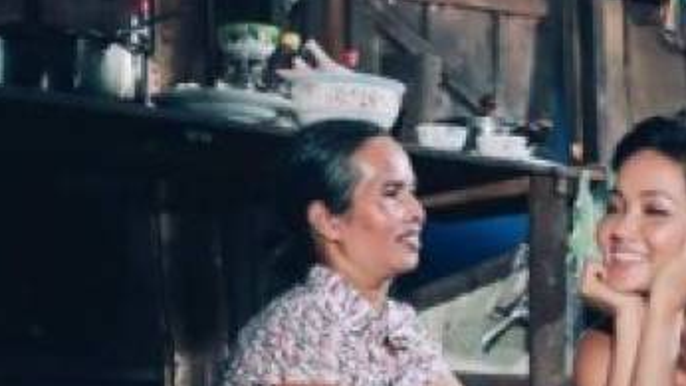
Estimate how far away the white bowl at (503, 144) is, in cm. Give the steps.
Edge pixels: (474, 142), (531, 149)
True size ≈ 20.0 cm
Apparent size = √((531 - 474)² + (149 - 142)²) = 57 px
Focal length ≈ 1480 px
Depth = focal length · true size / apparent size = 1480 · 20.0 / 57 = 519.3 cm
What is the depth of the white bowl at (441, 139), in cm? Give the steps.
Edge pixels: (415, 135), (467, 138)
True size ≈ 18.0 cm
Apparent size = √((467 - 415)² + (138 - 135)²) = 52 px
Depth = focal length · true size / apparent size = 1480 · 18.0 / 52 = 512.3 cm
